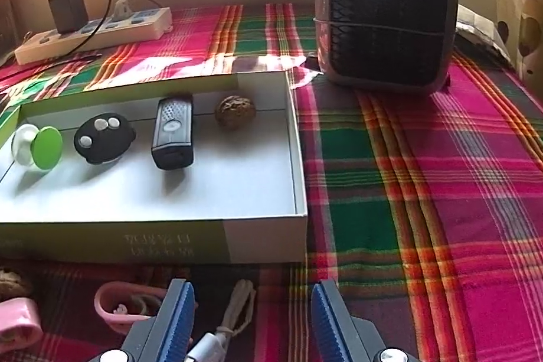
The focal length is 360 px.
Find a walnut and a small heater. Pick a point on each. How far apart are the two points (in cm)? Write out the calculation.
Walnut: at (234, 109), depth ≈ 25.2 cm
Small heater: at (386, 15), depth ≈ 24.2 cm
Gap in the image plane ≈ 14.0 cm
Depth gap = 25.2 - 24.2 = 1.0 cm
Distance = √(gap in the image plane² + depth gap²) = √(14.0² + 1.0²) = 14.0 cm
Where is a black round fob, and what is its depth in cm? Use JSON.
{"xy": [103, 139], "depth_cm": 25.0}
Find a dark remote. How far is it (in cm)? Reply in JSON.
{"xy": [172, 131], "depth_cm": 23.6}
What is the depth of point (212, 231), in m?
0.166
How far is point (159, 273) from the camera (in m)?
0.188
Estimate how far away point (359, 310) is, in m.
0.163
